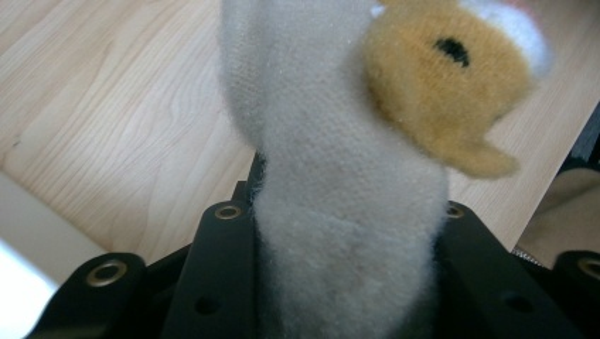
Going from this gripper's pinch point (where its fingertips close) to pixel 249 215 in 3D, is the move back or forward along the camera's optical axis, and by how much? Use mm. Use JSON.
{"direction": "back", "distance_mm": 27}

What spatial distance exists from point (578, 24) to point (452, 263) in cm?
34.0

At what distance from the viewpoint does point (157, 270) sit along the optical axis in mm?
71

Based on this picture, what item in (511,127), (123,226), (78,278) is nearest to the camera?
(78,278)

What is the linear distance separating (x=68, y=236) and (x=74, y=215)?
0.023m

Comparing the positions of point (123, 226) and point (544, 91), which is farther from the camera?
point (544, 91)

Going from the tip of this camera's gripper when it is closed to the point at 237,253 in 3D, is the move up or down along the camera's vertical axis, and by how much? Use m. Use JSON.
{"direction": "down", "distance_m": 0.023}

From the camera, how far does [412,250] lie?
67 millimetres

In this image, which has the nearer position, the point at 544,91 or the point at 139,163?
the point at 139,163

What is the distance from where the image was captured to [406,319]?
0.216 ft

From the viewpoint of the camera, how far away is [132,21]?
24.8 cm

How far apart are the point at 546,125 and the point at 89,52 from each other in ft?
1.248

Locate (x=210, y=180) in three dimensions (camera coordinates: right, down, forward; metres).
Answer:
(-0.068, 0.008, 0.233)

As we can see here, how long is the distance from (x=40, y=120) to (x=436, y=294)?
0.941 ft

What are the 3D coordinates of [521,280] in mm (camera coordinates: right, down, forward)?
(41, 21, 57)

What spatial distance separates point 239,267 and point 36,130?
0.256m

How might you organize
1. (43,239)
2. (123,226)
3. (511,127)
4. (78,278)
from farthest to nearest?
(511,127) > (123,226) > (43,239) > (78,278)

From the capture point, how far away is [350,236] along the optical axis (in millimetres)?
65

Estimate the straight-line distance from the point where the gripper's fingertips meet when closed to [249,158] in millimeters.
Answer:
137

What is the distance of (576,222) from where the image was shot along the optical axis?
0.255m

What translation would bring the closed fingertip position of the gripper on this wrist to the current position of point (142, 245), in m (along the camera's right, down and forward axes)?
(-0.119, 0.060, 0.114)

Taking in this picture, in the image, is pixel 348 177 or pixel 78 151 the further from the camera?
pixel 78 151

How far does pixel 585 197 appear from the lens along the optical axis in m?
0.268

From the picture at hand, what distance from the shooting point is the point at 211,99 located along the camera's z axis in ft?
0.795

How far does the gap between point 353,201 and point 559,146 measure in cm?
28.3

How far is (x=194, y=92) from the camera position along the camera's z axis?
0.795ft

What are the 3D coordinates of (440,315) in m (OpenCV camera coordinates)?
(0.031, 0.032, 0.067)
